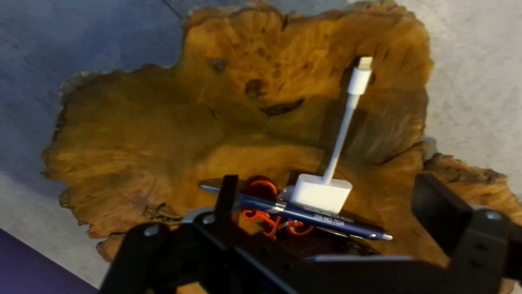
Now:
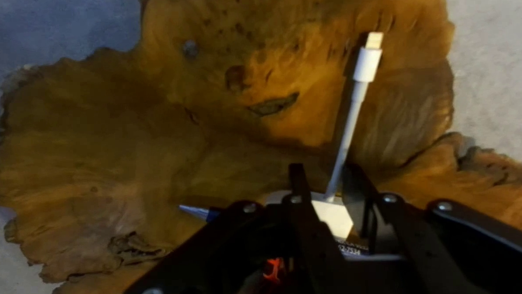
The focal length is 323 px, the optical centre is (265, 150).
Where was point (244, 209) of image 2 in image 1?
on the gripper
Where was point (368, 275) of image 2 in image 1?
on the gripper
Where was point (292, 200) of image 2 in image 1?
on the gripper
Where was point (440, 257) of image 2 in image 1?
on the gripper
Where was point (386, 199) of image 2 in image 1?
on the gripper
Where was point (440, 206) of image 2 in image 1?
on the gripper
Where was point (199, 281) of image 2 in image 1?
on the gripper
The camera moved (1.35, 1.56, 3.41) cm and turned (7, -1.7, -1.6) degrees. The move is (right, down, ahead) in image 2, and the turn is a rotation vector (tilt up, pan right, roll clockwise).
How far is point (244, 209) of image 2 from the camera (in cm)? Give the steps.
Same point in image 1: it moves with the camera, so can't triangulate
Depth by eye ≈ 11.8 cm
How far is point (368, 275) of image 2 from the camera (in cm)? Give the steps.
Same point in image 1: it moves with the camera, so can't triangulate
Depth by eye ≈ 8.8 cm
